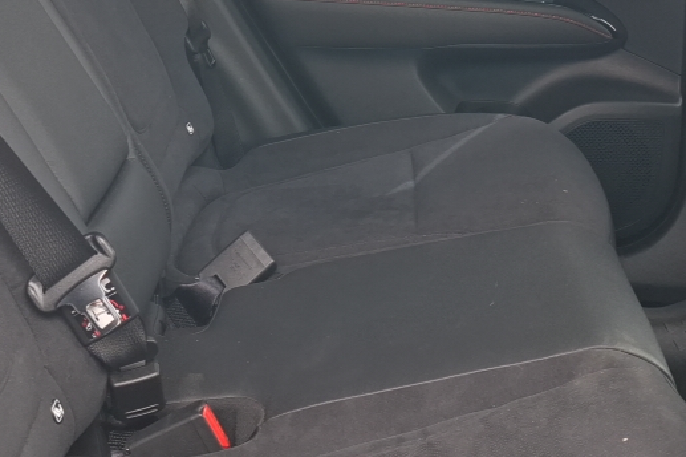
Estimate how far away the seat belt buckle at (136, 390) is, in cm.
103.5
